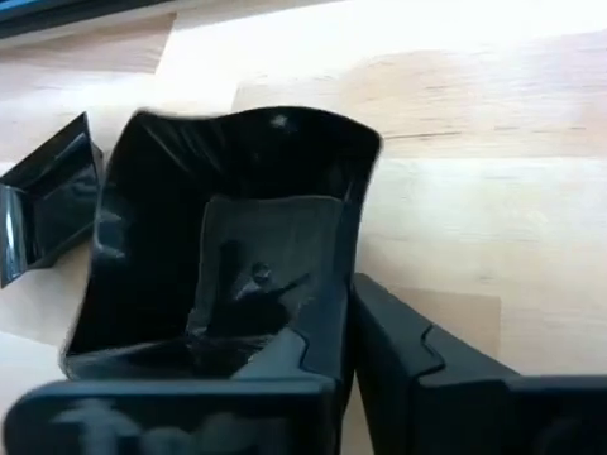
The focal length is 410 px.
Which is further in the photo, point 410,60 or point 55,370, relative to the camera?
point 55,370

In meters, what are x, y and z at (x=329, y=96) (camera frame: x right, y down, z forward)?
(0.010, -0.051, 0.160)

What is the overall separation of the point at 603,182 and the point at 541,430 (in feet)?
0.34

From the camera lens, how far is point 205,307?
146 mm

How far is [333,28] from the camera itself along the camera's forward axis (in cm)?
17.0

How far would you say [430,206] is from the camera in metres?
0.13

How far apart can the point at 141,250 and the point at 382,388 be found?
9.3 cm

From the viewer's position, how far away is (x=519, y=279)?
112mm

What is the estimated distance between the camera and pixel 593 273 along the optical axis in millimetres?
105

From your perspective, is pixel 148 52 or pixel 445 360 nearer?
pixel 445 360

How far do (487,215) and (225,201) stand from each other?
0.09 m

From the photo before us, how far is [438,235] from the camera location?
0.13 meters

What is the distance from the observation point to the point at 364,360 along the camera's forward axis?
88mm

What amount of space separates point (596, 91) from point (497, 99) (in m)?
0.03

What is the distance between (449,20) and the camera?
0.15 metres

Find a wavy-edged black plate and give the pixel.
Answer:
(230, 228)

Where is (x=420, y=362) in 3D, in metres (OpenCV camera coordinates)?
(0.018, 0.020, 0.061)

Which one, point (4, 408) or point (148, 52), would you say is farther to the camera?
point (148, 52)
